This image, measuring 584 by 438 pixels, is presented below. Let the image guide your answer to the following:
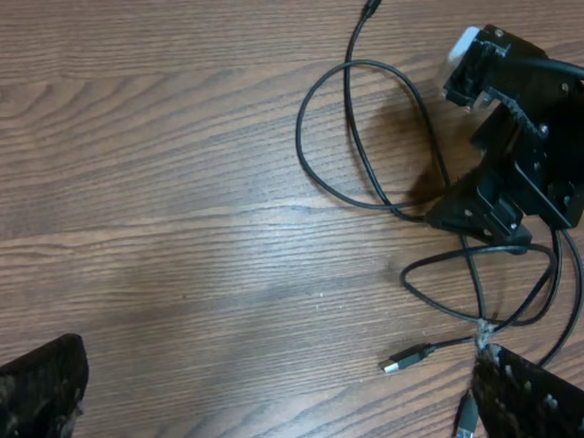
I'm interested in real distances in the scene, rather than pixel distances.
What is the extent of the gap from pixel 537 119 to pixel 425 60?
155mm

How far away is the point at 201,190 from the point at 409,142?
0.190 meters

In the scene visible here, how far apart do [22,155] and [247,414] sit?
0.274 m

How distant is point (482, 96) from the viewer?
0.837 feet

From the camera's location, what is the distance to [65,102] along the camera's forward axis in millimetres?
317

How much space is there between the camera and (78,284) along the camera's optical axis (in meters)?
0.306

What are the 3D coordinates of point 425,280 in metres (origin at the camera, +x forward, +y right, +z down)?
(0.351, 0.118, 0.054)

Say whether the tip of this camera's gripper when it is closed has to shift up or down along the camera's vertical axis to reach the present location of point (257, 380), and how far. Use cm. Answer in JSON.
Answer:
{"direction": "down", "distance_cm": 9.7}

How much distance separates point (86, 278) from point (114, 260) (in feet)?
0.081

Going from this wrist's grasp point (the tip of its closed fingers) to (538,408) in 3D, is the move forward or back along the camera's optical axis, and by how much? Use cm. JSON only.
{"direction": "back", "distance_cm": 2.2}

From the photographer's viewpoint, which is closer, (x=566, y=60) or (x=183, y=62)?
(x=183, y=62)

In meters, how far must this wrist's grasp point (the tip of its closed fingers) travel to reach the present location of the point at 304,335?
0.243

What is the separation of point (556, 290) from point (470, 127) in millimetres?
172

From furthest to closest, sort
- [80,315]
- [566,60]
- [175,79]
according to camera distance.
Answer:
[566,60], [175,79], [80,315]

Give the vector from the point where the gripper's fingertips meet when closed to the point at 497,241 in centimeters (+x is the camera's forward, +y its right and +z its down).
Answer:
(18.6, 14.7, -1.8)

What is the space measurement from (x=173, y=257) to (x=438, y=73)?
0.292 m

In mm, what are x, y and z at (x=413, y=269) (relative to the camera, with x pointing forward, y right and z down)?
(350, 107, 45)

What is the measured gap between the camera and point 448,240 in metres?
0.358

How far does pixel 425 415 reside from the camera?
1.115 ft

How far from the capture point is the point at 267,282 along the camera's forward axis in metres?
0.329

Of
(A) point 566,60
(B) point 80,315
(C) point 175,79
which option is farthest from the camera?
(A) point 566,60

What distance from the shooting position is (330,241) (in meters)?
0.341

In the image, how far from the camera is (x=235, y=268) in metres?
0.326

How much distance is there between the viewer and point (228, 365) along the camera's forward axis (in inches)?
12.52

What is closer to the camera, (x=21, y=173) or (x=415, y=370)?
(x=21, y=173)

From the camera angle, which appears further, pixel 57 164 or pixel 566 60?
pixel 566 60

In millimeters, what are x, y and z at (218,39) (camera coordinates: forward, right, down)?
(342, -64, -156)
